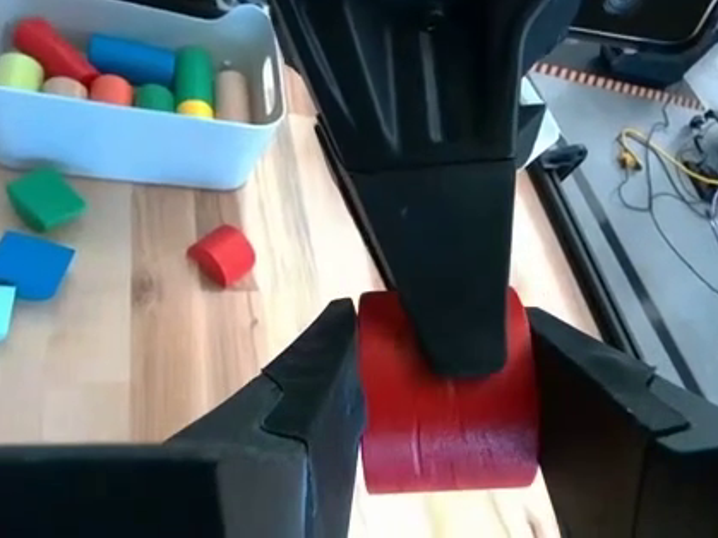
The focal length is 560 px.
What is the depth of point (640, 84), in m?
3.163
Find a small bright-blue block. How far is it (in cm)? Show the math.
Pixel: (28, 263)
Endpoints: (15, 288), (40, 239)
Span in pixels = sqrt((40 - 15)^2 + (288 - 239)^2) = 55 px
Actual span: about 3.1 cm
Depth = focal length * actual span / span in pixels = 560 * 3.1 / 55 = 31.6 cm
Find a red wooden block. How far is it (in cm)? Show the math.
Pixel: (221, 254)
Endpoints: (206, 236), (245, 275)
Span in pixels = sqrt((245 - 206)^2 + (275 - 236)^2) = 55 px
Actual span: about 3.7 cm
Depth = focal length * actual span / span in pixels = 560 * 3.7 / 55 = 37.7 cm
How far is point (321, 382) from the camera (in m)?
0.074
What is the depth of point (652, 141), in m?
2.825
